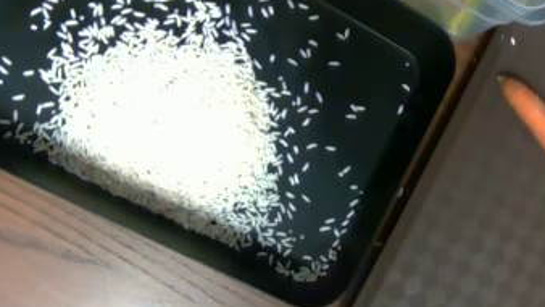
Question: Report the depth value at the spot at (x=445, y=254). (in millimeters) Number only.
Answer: 339

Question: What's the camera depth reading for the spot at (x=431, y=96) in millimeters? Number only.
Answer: 326

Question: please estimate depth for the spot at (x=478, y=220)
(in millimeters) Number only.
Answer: 341

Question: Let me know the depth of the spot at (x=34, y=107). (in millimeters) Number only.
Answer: 330

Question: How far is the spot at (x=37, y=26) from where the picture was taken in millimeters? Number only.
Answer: 332

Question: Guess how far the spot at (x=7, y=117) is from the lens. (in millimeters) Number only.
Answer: 329

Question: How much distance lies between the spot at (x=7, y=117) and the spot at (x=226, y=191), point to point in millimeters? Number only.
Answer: 130

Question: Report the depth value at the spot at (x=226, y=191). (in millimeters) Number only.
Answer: 333

